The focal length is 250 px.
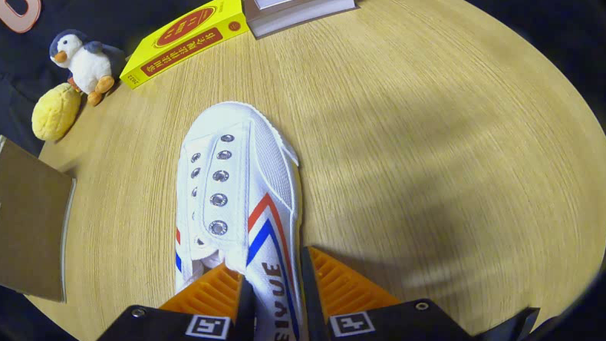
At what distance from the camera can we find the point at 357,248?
15.3 cm

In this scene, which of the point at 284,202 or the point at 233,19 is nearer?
the point at 284,202

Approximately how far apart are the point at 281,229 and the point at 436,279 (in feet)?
0.35

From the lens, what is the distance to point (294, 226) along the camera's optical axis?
146mm

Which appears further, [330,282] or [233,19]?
[233,19]

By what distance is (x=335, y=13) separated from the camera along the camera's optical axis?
0.920 ft

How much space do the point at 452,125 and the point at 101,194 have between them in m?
0.41

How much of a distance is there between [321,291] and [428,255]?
8.0cm

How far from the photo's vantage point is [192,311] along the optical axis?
0.08m

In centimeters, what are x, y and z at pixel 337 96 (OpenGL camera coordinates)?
(3.2, 7.5, -21.5)

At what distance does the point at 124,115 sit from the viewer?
0.33m

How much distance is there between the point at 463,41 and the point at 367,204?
229 mm

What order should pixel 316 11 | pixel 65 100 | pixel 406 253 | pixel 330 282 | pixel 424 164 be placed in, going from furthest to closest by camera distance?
pixel 65 100 > pixel 316 11 > pixel 424 164 > pixel 406 253 > pixel 330 282

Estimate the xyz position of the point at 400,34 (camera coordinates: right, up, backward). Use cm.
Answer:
(11.4, 16.9, -22.8)

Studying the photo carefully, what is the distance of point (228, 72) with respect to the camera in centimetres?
28.6

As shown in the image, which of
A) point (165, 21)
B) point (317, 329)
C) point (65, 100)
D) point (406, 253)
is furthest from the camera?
point (165, 21)

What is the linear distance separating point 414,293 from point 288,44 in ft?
1.04

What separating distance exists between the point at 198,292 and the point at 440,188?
0.524 ft

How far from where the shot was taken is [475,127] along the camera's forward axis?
0.532 feet

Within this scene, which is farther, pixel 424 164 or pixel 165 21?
pixel 165 21

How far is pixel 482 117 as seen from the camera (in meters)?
0.16

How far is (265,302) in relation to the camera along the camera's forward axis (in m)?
0.11

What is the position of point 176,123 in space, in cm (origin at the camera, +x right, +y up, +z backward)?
(-15.1, 6.4, -27.1)
